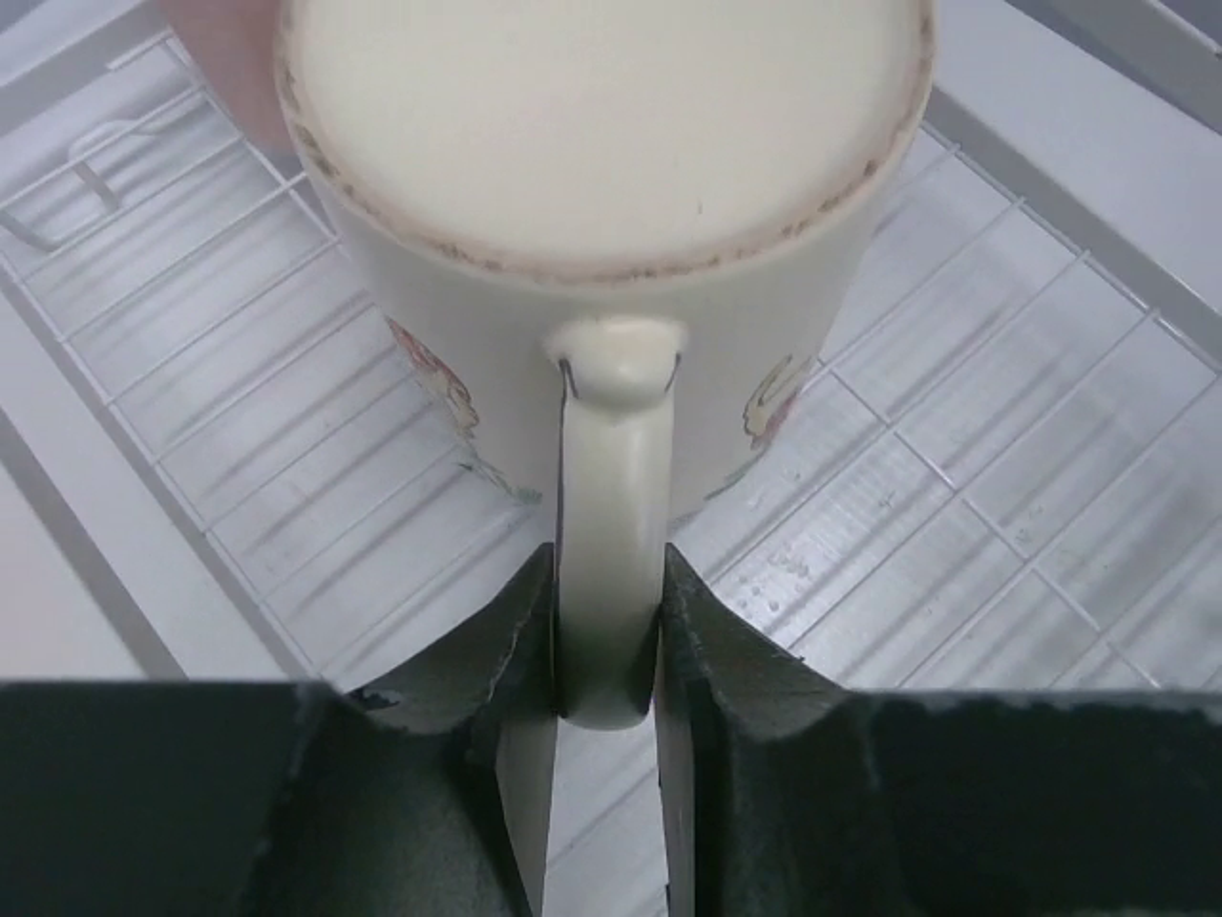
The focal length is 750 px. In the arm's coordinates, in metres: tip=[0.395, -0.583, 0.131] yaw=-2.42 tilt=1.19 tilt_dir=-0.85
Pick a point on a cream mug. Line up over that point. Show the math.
Cream mug: at (604, 209)
Going straight down, the gripper lands at: (612, 556)
Error right in the picture ~ -0.001 m
Error up in the picture ~ 0.038 m
Picture right, in the arm's axes = (cos(yaw), sin(yaw)) = (cos(-2.42), sin(-2.42)) = (-0.751, -0.661)
Picture up, in the arm's axes = (-sin(yaw), cos(yaw)) = (0.661, -0.751)
Move = error right * picture right + error up * picture up = -0.001 * (-0.751, -0.661) + 0.038 * (0.661, -0.751) = (0.026, -0.028) m
Target = tip + move = (0.395, -0.583) + (0.026, -0.028) = (0.421, -0.611) m
Length of the move = sqrt(0.026**2 + (-0.028)**2) = 0.038 m
Lined up before the move (within 0.02 m)? 0.038 >= 0.02, so no
